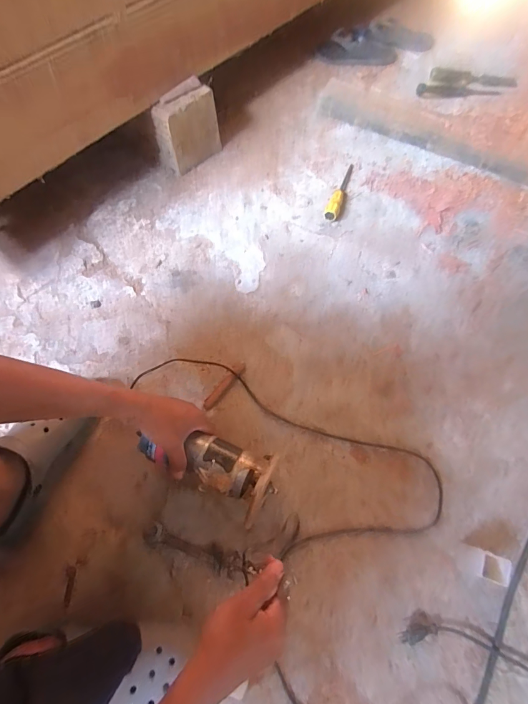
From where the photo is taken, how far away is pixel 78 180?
868 millimetres

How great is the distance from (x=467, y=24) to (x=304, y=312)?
114.6 cm

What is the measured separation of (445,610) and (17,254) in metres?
1.07

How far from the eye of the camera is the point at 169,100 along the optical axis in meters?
0.80

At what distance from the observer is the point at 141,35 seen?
70.7 cm

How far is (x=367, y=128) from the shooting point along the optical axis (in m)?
0.94

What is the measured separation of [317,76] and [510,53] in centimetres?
57.7

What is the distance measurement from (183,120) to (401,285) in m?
0.63

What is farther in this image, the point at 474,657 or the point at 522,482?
the point at 522,482

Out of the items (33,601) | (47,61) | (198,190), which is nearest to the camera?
(33,601)

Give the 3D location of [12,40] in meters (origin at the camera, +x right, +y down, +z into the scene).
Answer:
(-0.407, -0.506, 0.565)

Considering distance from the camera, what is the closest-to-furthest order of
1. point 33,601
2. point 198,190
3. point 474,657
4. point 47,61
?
point 474,657, point 33,601, point 47,61, point 198,190

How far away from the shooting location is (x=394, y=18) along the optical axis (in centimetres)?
112.1

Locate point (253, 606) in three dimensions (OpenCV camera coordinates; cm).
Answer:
(-1.1, 26.0, 35.5)

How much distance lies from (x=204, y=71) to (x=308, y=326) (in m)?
0.70

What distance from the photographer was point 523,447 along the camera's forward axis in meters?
0.56

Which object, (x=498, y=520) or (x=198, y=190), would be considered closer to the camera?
(x=498, y=520)

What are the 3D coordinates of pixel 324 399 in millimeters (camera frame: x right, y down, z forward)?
(107, 84, 616)

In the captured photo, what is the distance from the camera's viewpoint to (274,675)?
45.5 cm

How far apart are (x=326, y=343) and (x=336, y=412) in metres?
0.13

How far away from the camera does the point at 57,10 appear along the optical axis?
57.9 cm

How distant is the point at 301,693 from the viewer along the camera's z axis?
0.45 m

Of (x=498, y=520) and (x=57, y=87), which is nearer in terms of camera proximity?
(x=498, y=520)
